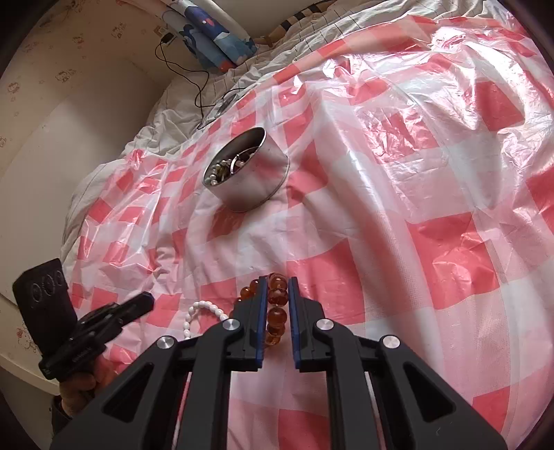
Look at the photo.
* **estimated 3D distance, the spot at pixel (198, 75) to the spot at pixel (279, 361):** 1.013 m
* **distance from the spot at pixel (173, 143) to the spot at pixel (281, 121):** 0.585 m
* **the spot at pixel (101, 282) depth:** 0.307 m
* **dist the spot at pixel (101, 282) to the spot at pixel (320, 292):** 0.421 m
* **closer: the spot at pixel (198, 75) or the spot at pixel (320, 292):** the spot at pixel (320, 292)
